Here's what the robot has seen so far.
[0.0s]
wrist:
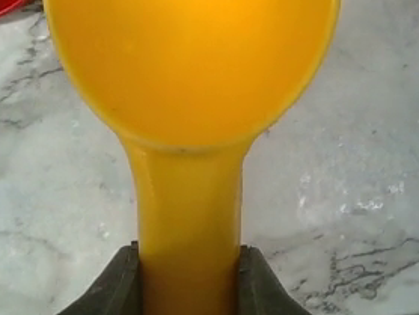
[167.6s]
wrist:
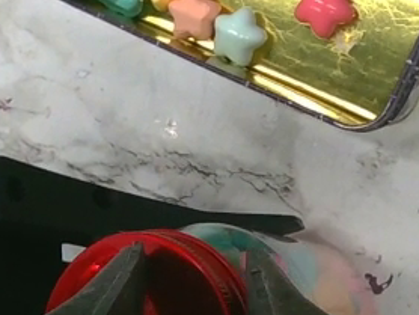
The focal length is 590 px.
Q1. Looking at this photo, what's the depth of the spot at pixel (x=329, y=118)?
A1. Roughly 8.1 inches

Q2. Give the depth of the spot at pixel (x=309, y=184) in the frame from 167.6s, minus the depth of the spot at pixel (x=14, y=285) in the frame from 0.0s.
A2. 2.8 inches

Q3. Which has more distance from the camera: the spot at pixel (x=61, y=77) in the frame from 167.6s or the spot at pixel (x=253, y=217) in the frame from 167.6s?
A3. The spot at pixel (x=61, y=77) in the frame from 167.6s

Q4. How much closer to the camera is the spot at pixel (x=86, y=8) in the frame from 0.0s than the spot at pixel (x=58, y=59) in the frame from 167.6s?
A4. 8.0 inches

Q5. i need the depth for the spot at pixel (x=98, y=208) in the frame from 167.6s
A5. Roughly 7.9 inches

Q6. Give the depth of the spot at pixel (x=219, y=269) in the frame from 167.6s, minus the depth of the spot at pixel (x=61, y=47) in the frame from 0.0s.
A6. 1.2 inches

